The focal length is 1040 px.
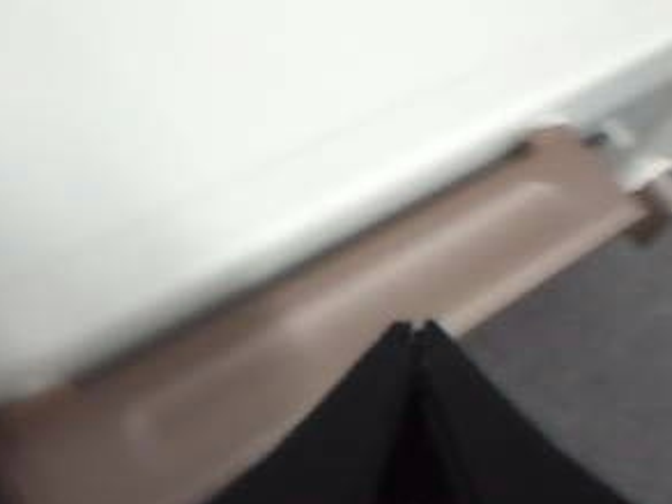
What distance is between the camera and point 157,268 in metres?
0.175

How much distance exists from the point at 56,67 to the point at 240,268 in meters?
0.049

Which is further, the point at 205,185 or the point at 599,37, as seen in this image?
the point at 599,37

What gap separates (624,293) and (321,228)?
11.57 inches

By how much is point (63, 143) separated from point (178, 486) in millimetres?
60

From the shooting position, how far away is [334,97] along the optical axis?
0.202 metres

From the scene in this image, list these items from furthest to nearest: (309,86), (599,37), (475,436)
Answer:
1. (599,37)
2. (309,86)
3. (475,436)

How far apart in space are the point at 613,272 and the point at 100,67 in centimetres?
31.6

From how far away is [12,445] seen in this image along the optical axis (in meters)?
0.166

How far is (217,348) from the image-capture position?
0.604 ft

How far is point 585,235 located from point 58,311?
108 millimetres

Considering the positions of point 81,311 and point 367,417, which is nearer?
point 367,417

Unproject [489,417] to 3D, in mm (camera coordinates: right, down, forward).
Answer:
(15, 16, 103)

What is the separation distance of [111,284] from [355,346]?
0.046 meters

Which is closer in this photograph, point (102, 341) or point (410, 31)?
point (102, 341)

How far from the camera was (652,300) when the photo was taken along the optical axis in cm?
45.6

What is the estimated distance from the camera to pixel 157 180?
0.600 feet

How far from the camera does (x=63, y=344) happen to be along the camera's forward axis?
166 millimetres

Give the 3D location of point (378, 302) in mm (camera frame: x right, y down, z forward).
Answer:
(8, 9, 197)

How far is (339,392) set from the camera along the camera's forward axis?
0.112 metres

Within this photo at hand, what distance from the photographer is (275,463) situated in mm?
97

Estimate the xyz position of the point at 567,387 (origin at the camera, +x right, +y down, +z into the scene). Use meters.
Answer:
(0.093, 0.055, 0.422)

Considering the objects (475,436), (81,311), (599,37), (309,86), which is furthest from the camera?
(599,37)
